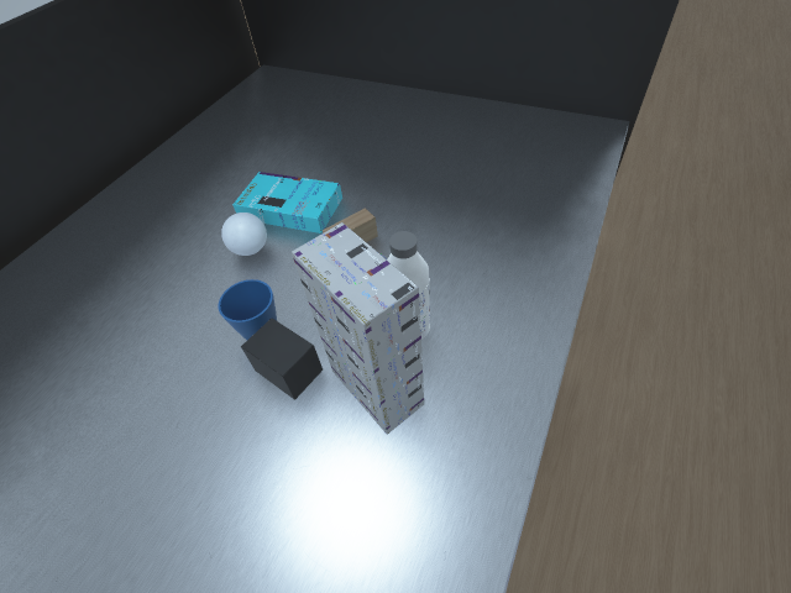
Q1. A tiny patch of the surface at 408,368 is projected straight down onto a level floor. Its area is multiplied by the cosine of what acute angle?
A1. 90°

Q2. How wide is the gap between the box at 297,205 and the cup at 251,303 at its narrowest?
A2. 7 in

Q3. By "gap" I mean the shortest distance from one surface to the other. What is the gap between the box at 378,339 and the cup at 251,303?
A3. 4 in

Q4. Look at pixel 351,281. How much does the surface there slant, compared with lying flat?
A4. 0°

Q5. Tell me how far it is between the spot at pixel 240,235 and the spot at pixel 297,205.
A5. 4 in

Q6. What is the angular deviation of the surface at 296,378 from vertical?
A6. 0°

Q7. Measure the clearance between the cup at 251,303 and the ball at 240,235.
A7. 4 in

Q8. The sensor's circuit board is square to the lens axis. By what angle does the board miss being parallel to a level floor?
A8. 39°

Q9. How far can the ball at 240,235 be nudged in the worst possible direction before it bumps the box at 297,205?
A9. 1 in

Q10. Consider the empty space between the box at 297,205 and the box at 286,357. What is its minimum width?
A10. 8 in

